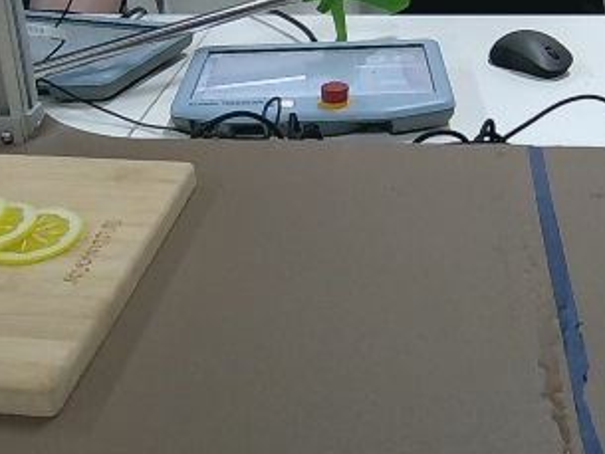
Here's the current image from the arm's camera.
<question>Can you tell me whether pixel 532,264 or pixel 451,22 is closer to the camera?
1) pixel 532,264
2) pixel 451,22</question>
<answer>1</answer>
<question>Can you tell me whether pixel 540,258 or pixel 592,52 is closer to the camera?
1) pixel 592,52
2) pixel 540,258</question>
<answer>2</answer>
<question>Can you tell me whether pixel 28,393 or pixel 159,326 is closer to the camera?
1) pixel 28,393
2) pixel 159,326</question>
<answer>1</answer>
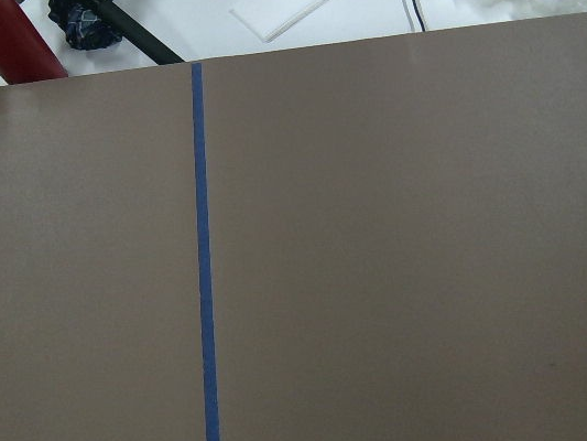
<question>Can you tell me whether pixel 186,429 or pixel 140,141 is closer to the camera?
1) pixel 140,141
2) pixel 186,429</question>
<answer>2</answer>
